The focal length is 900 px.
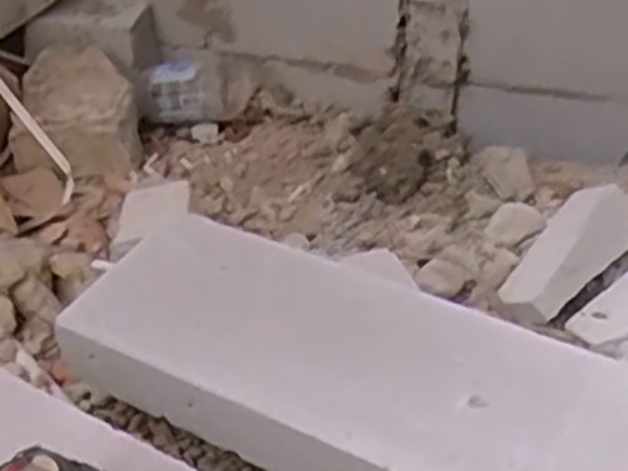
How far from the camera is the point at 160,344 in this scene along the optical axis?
76.7cm

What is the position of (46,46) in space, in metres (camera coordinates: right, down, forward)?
(-0.356, -0.251, 1.186)

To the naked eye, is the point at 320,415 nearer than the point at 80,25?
Yes

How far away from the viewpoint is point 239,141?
4.077ft

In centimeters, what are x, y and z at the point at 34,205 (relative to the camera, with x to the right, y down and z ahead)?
(-34.9, -3.8, 111.6)

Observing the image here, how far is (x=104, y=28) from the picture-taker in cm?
120.1

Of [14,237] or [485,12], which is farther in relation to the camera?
[485,12]

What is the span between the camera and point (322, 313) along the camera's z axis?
81.0 centimetres

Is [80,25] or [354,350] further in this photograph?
[80,25]

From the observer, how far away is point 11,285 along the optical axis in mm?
955

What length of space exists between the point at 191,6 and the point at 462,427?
30.26 inches

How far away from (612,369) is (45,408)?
45.8 cm

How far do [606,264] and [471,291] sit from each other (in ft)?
0.49

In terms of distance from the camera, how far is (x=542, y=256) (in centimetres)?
101.1

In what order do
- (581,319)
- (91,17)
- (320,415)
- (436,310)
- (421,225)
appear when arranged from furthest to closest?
(91,17)
(421,225)
(581,319)
(436,310)
(320,415)

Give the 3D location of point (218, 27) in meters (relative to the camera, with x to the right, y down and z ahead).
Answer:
(-0.134, -0.292, 1.251)

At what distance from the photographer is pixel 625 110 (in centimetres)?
121.3

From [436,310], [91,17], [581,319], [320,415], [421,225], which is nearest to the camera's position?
[320,415]

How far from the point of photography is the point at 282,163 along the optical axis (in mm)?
1206

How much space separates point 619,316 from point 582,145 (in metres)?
0.36

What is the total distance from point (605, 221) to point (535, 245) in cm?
8.9

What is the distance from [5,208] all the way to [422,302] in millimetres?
529

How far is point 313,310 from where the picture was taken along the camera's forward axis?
0.81 m
